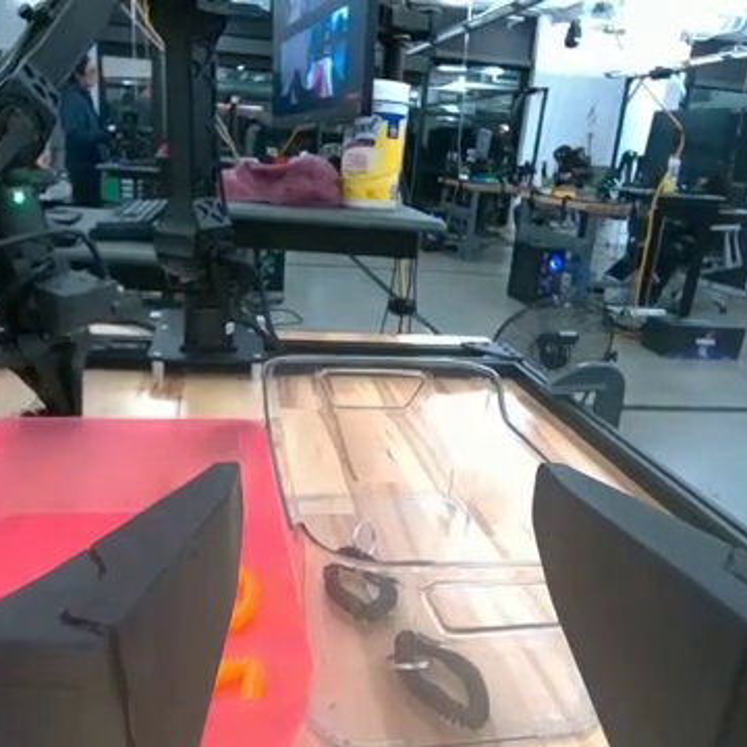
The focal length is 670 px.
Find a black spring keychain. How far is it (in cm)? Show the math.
Pixel: (422, 652)
Edges: (395, 645), (488, 712)
Apparent span = sqrt((488 - 395)^2 + (712 - 645)^2) = 115 px
True span ≈ 5.8 cm
Distance from the camera = focal length * true span / apparent span = 670 * 5.8 / 115 = 33.8 cm
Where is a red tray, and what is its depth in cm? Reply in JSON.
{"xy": [38, 486], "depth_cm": 44.3}
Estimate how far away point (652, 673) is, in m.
0.075
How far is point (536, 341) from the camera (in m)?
2.846
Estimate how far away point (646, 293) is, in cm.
416.6
